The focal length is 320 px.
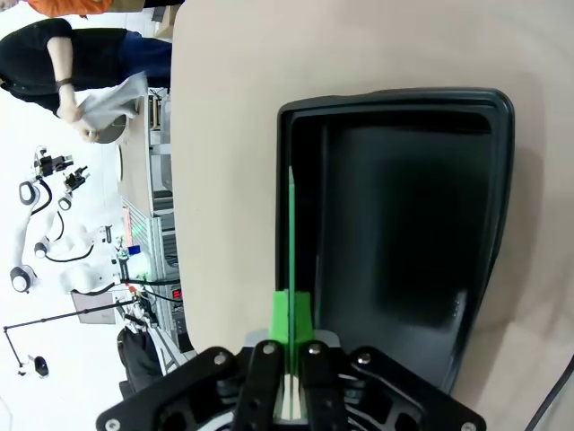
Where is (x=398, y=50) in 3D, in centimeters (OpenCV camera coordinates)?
(6.2, -9.6, 15.1)

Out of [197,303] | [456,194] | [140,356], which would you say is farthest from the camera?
[140,356]

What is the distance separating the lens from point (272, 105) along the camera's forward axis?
252 mm

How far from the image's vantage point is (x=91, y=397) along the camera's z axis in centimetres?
252.4

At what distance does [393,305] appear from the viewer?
0.178 m

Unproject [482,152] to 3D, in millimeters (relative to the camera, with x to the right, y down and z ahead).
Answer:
(89, -33, 123)

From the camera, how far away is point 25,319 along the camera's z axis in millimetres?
2126

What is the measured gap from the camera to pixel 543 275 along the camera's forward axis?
108 millimetres

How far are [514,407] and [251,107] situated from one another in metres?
0.299

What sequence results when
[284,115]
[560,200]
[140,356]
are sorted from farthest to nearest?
1. [140,356]
2. [284,115]
3. [560,200]

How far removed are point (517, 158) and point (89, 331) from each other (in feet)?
10.598

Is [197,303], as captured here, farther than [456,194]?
Yes

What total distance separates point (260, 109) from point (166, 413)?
0.244 metres

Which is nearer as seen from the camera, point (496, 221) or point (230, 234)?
point (496, 221)

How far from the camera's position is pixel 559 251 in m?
0.101

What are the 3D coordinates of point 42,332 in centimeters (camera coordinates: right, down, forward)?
(-224.7, 99.1, 224.8)

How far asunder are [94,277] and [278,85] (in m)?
1.470

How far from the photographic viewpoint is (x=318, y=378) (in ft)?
0.295

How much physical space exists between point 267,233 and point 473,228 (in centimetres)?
18.4

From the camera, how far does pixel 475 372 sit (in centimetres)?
13.9

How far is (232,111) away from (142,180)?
123.3cm

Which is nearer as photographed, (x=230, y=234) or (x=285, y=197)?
(x=285, y=197)

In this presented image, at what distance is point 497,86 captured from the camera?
0.371ft
